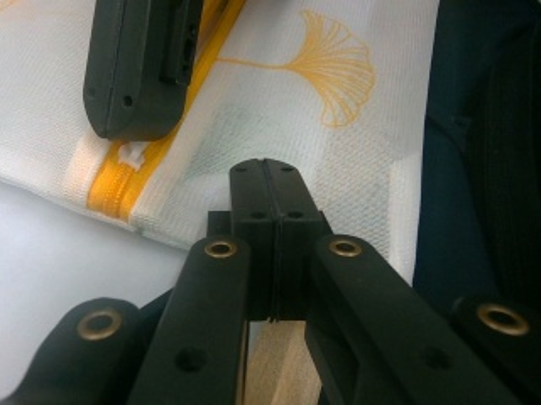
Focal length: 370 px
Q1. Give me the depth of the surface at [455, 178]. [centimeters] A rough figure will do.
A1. 20 cm or so.

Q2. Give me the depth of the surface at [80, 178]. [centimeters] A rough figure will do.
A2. 10 cm or so.

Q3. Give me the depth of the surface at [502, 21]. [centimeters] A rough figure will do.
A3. 26 cm or so.

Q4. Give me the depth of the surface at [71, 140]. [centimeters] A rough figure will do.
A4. 11 cm or so.

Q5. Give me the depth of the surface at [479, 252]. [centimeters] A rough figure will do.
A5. 18 cm or so.

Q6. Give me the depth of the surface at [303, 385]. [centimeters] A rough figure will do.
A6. 9 cm or so.

